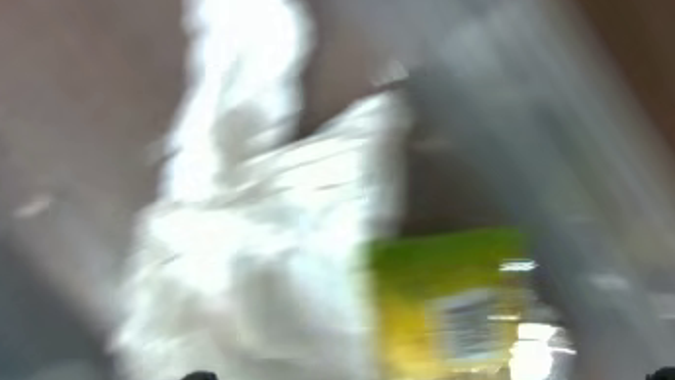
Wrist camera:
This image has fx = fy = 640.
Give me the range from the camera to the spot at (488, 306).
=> It's about 181mm away.
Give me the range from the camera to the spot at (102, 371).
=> It's about 200mm away.
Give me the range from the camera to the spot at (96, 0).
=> It's about 198mm away.
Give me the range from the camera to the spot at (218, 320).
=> It's about 188mm away.
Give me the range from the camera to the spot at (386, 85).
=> It's about 203mm away.
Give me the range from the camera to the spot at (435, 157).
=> It's about 206mm away.
